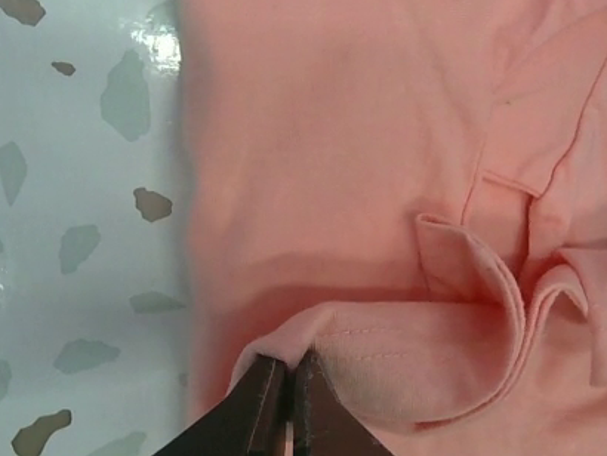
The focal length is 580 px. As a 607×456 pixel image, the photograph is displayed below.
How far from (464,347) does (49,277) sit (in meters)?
0.114

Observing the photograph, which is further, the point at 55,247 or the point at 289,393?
the point at 55,247

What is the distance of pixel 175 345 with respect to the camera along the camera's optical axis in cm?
17.3

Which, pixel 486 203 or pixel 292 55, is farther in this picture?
pixel 486 203

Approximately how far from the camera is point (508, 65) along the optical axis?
0.176m

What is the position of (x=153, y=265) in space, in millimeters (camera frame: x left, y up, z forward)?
(43, -11, 165)

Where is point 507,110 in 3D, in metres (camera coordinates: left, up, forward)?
(-0.065, 0.037, 0.183)

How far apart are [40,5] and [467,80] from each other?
11.5 cm

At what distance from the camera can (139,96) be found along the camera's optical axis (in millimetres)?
155

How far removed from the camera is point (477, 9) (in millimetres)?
169

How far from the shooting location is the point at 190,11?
0.151 m

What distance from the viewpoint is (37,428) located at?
165 millimetres

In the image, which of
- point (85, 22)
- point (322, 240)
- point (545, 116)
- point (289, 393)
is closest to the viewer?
point (289, 393)

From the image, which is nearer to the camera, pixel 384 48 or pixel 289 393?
pixel 289 393

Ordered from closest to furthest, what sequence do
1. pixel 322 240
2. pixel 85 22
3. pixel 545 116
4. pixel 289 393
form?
pixel 289 393 < pixel 85 22 < pixel 322 240 < pixel 545 116

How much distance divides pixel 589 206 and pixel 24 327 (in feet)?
0.611

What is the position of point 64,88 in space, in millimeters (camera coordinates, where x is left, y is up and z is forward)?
(60, 35, 148)

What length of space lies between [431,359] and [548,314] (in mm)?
53

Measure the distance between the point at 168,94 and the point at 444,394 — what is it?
107mm

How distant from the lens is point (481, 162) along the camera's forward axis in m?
0.182

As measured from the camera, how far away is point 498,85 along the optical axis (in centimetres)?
17.7

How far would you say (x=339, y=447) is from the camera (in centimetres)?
8.2
